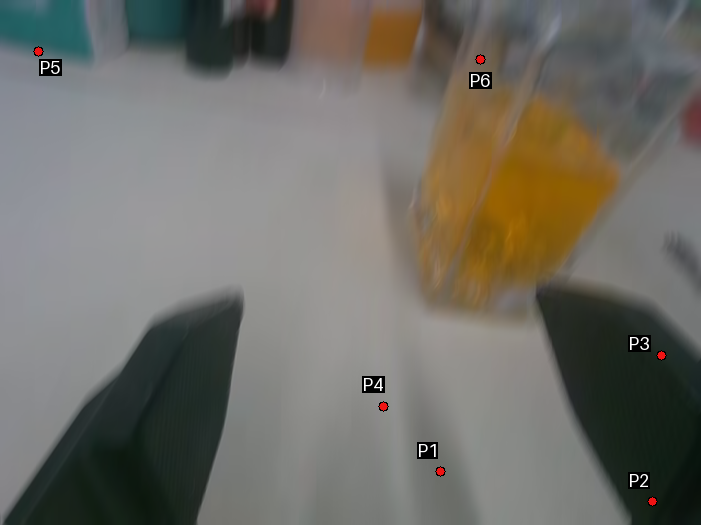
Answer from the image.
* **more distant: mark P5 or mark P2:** mark P5
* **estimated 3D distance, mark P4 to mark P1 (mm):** 28
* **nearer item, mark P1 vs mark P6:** mark P1
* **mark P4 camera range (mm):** 151
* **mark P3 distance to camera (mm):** 64
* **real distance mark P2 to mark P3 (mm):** 22
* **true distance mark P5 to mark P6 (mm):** 323
